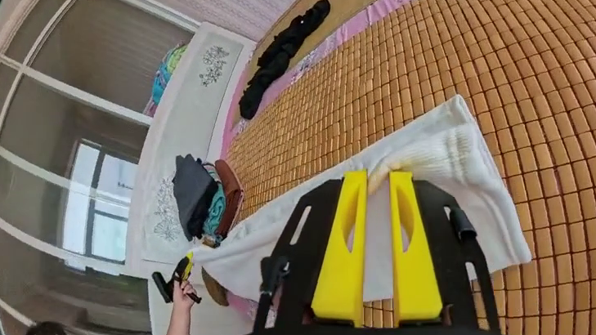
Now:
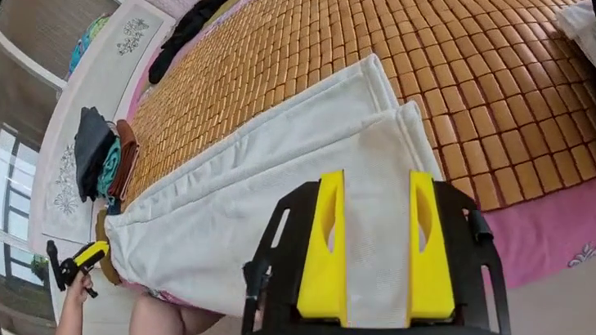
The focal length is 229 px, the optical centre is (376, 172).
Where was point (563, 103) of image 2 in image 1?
out of view
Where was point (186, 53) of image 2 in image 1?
[277, 93]
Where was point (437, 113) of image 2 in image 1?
[563, 280]
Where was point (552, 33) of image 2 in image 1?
out of view
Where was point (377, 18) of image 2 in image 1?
[509, 129]
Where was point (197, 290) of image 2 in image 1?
out of view
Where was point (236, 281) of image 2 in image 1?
out of view
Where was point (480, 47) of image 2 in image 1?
out of view
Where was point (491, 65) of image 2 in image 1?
out of view
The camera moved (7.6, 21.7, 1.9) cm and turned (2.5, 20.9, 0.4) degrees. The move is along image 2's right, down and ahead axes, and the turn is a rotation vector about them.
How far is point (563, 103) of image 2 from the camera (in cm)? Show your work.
Match in image 1: out of view, so can't triangulate
Estimated depth: about 21.1 cm
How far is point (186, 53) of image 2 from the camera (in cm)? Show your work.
Match in image 1: (277, 93)
Lens distortion: too large to triangulate
Estimated depth: about 69.5 cm
